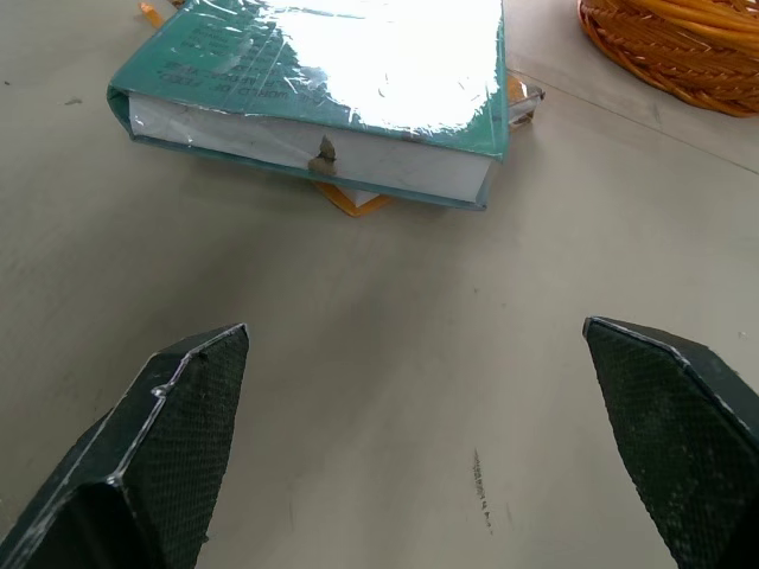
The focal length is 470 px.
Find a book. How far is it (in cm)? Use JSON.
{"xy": [368, 95], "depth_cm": 20.3}
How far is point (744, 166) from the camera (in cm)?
30.7
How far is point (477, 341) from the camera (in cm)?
19.6
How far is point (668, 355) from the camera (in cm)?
7.3
